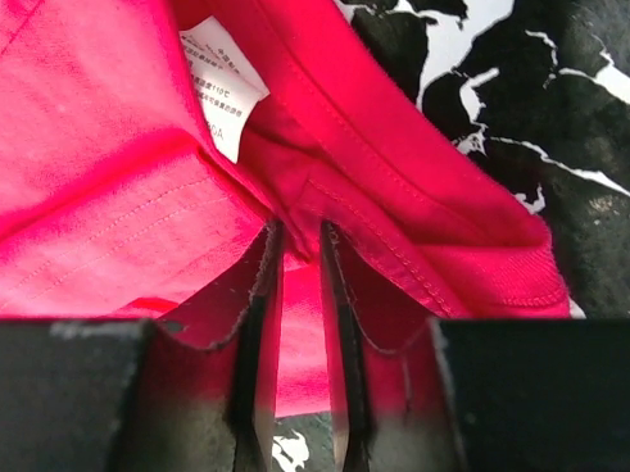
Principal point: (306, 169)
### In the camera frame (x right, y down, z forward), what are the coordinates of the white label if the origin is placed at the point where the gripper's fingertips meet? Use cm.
(-1.7, -3.9, -2.8)

